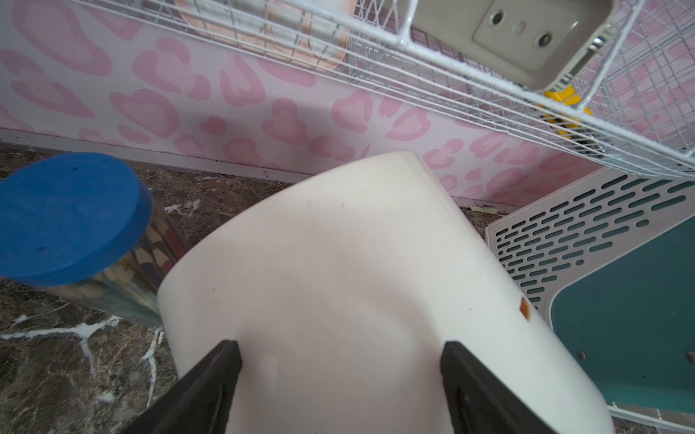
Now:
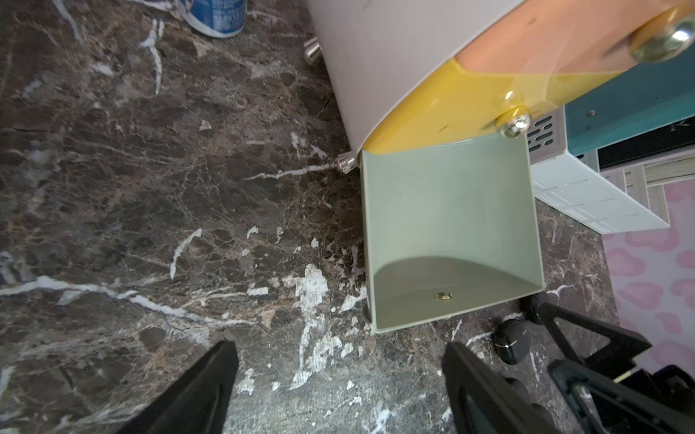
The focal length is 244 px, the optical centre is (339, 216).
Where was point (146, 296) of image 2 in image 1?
out of view
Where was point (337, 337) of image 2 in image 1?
out of view
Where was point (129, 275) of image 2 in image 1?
out of view
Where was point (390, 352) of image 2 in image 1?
out of view
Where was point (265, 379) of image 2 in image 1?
out of view
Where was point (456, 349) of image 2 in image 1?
on the gripper
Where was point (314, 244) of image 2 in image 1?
out of view
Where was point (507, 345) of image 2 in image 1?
out of view
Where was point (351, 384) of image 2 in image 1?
out of view
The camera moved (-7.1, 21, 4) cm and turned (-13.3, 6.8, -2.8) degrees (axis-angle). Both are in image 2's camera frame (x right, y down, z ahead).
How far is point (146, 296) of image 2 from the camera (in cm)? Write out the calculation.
Match in image 1: out of view, so can't triangulate
Depth: about 18.8 cm
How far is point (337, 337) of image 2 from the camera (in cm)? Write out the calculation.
Match in image 1: out of view, so can't triangulate
Depth: about 24.4 cm
